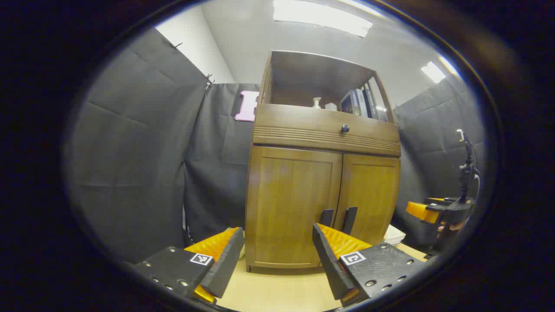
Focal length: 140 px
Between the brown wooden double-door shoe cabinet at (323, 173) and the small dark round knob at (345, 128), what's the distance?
0.188m

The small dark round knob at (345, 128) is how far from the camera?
0.416m

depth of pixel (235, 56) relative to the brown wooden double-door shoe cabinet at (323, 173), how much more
1.236m

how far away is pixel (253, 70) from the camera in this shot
2.024m

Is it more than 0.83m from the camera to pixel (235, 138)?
yes

